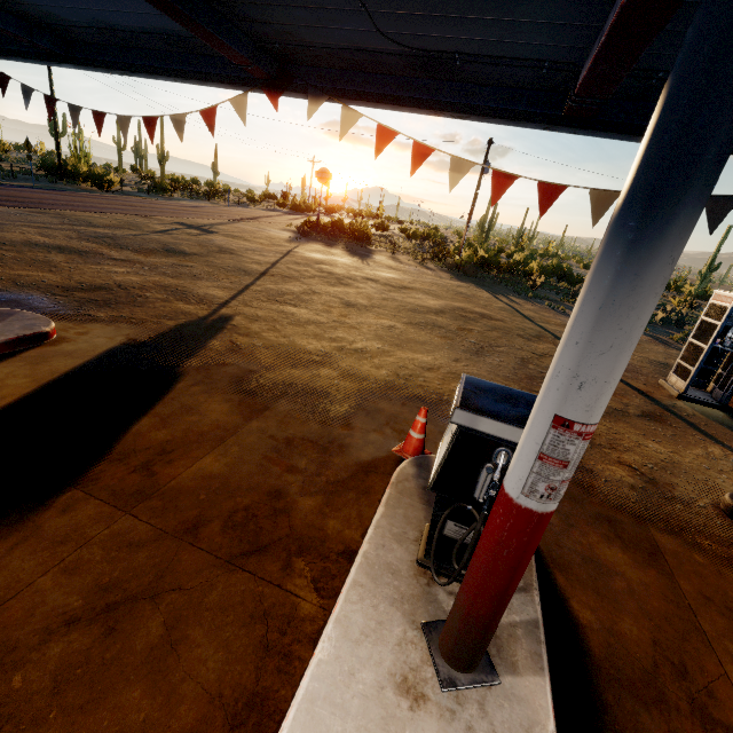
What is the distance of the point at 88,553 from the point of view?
288 centimetres

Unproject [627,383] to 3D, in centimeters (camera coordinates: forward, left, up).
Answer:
(977, -695, -44)

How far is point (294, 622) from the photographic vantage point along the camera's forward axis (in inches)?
104

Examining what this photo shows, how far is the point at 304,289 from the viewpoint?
12188mm

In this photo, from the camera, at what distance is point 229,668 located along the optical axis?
2318mm

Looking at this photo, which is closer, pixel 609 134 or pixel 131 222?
pixel 609 134

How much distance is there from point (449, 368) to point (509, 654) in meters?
6.04

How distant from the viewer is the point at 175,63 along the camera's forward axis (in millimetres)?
4988

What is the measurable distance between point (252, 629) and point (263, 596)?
24 cm

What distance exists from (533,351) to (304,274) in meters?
8.76

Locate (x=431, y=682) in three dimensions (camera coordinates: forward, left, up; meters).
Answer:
(2.28, -0.40, -1.96)

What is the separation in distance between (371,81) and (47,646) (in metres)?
5.83

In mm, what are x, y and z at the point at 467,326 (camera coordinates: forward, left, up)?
(12016, -3323, 1295)

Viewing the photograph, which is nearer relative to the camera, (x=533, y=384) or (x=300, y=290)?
(x=533, y=384)

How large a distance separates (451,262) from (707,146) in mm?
25263

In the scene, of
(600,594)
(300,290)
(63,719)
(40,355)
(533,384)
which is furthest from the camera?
(300,290)

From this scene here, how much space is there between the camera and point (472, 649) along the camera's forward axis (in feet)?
7.38

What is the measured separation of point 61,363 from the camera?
5309 millimetres

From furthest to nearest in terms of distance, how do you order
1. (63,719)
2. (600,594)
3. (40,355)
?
(40,355)
(600,594)
(63,719)

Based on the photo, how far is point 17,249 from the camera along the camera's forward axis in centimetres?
957

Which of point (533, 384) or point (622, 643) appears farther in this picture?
point (533, 384)

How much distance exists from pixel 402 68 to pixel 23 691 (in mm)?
5896

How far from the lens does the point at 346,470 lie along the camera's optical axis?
14.2 ft
